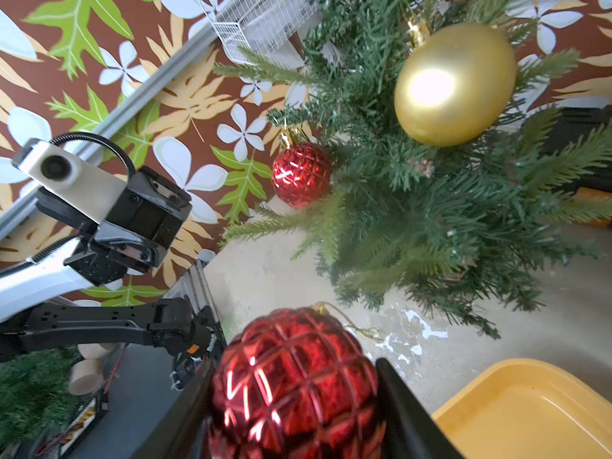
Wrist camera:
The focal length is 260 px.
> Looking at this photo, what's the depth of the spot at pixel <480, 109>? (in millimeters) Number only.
135
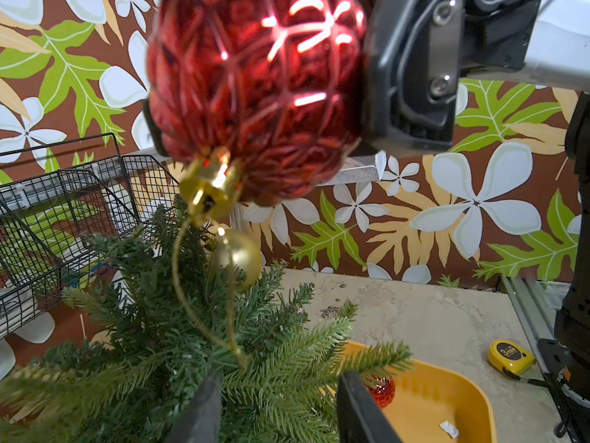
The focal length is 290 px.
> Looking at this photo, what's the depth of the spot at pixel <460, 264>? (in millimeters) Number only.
766
